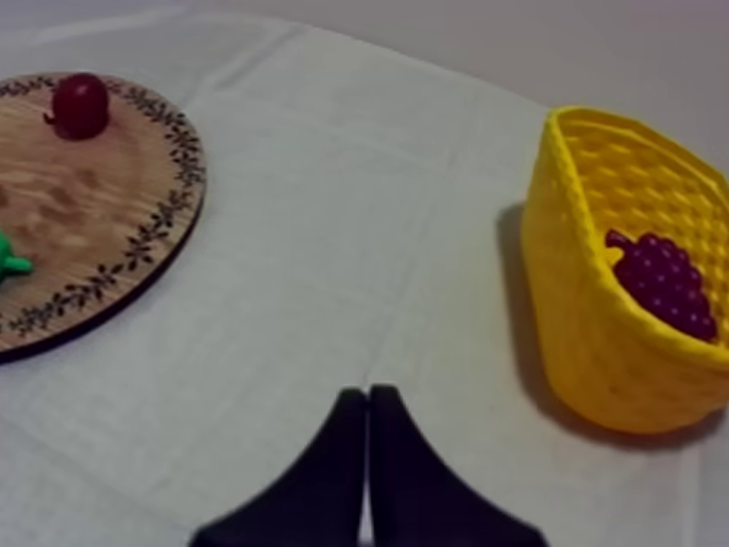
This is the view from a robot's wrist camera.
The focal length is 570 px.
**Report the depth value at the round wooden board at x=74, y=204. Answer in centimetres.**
approx. 34.6 centimetres

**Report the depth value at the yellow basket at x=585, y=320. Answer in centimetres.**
approx. 27.2 centimetres

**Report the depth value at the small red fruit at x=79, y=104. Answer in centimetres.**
approx. 37.7 centimetres

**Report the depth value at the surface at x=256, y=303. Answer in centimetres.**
approx. 33.0 centimetres

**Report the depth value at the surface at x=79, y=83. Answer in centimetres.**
approx. 37.7 centimetres

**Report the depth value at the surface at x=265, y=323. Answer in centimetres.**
approx. 32.1 centimetres

